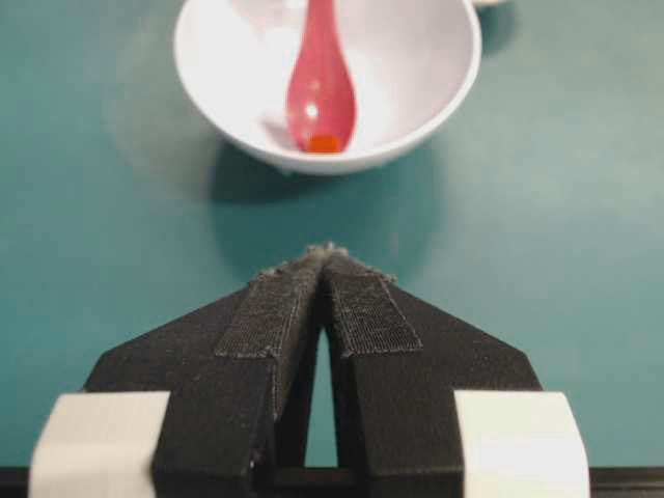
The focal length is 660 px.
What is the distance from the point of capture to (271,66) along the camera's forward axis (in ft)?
1.14

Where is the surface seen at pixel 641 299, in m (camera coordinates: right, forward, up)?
(0.146, 0.299, -0.025)

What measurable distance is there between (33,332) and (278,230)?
120 millimetres

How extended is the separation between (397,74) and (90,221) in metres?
0.17

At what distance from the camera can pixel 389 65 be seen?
13.53 inches

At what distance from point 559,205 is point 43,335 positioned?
0.25 m

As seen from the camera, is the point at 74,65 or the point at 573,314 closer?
the point at 573,314

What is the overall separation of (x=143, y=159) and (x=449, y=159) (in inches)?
6.11

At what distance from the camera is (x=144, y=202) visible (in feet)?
1.06

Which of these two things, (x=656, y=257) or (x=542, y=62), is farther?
(x=542, y=62)

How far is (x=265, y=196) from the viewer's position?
0.33 meters

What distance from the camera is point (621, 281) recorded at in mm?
303

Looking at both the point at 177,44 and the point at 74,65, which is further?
the point at 74,65

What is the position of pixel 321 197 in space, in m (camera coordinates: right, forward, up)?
(0.000, 0.324, 0.023)

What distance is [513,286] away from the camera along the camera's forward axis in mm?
302

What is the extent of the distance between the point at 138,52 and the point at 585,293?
26.5 cm

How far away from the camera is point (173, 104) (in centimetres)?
35.1

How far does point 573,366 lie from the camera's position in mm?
285

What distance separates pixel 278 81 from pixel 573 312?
0.18m

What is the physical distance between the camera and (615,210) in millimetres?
319

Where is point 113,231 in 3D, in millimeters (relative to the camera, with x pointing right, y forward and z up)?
(-99, 317, 6)
